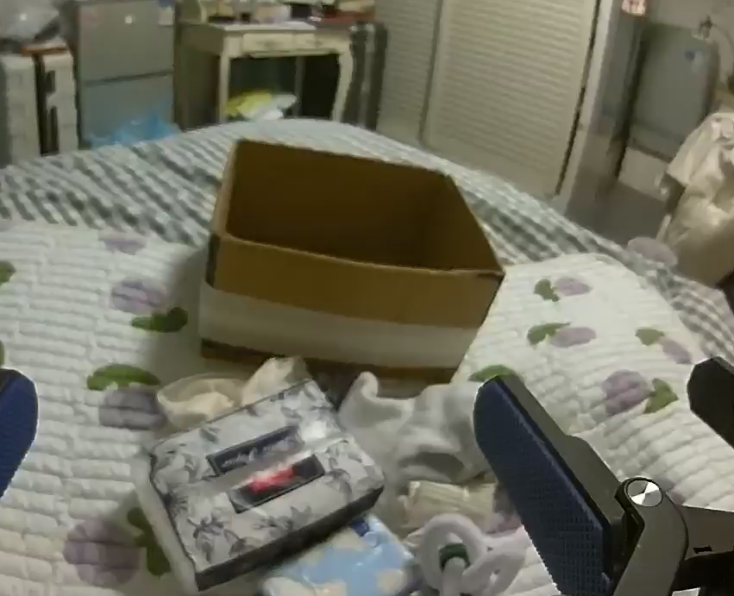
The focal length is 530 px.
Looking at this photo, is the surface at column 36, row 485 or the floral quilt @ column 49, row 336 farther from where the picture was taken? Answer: The floral quilt @ column 49, row 336
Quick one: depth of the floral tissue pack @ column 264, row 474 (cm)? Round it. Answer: 26 cm
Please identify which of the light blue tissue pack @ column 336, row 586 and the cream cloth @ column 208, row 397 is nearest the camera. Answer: The light blue tissue pack
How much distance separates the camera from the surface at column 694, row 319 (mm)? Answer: 530 mm
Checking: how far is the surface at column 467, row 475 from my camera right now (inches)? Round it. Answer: 12 in
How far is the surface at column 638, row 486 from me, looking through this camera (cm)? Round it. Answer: 8 cm
